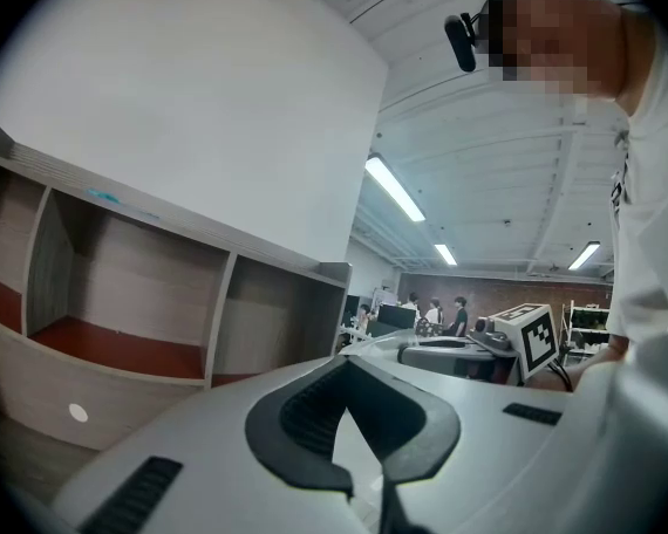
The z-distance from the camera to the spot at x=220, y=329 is 34.4 cm.
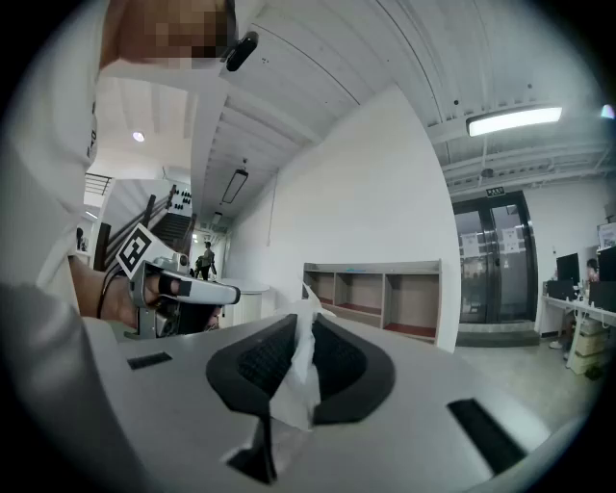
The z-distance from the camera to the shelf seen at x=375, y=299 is 77.0 cm.
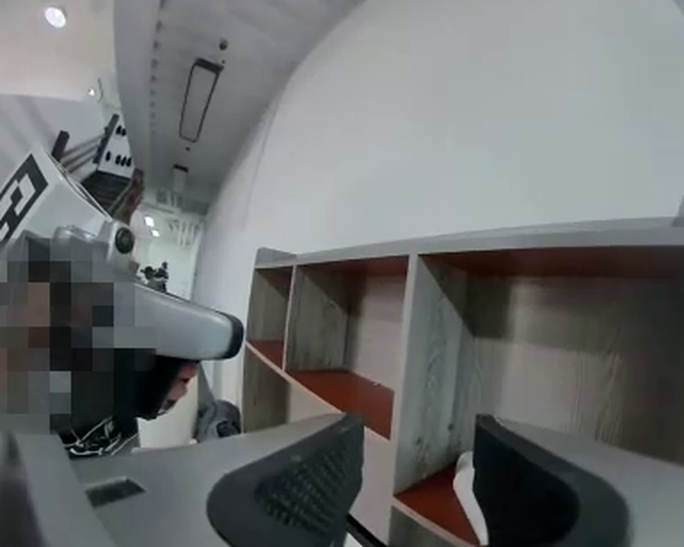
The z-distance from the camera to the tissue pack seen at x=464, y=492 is 20.9 cm.
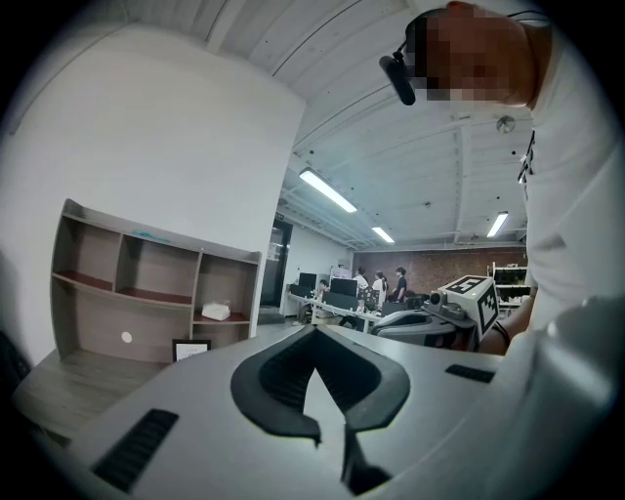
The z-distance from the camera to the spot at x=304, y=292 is 336.5 cm.
